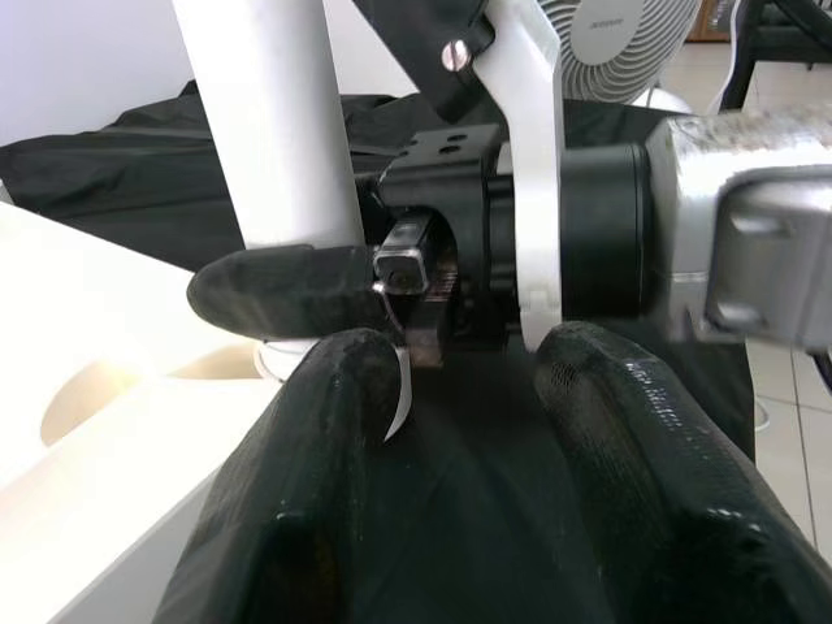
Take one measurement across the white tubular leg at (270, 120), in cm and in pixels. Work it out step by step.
Physical size ~ 3.5 cm
Edges: (212, 132), (339, 108)
Size in pixels = sqrt((339 - 212)**2 + (132 - 108)**2) = 129 px
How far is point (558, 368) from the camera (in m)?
0.09
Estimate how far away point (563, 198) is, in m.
0.12
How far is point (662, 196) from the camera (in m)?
0.12
